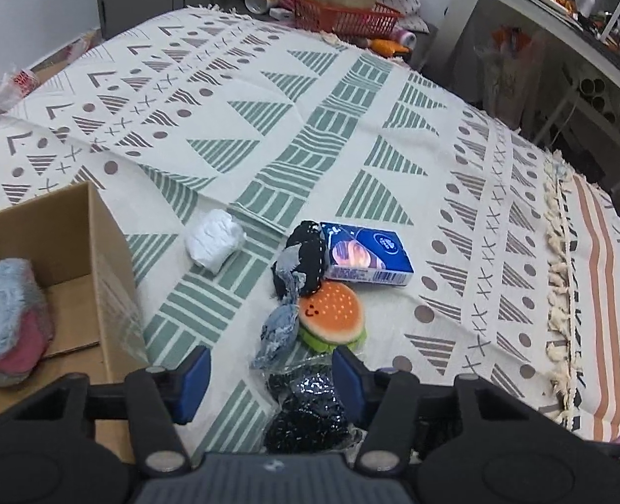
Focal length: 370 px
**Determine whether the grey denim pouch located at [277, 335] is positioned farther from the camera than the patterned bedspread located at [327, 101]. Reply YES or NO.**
NO.

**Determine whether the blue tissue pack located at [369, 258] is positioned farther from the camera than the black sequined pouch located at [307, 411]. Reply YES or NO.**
YES.

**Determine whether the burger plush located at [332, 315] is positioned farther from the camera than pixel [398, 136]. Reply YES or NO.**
NO.

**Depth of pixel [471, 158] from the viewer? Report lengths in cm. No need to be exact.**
It's about 45 cm away.

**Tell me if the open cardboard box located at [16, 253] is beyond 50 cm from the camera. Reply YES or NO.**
NO.

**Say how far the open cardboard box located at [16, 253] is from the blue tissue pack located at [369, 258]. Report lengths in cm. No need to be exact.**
They're about 28 cm apart.

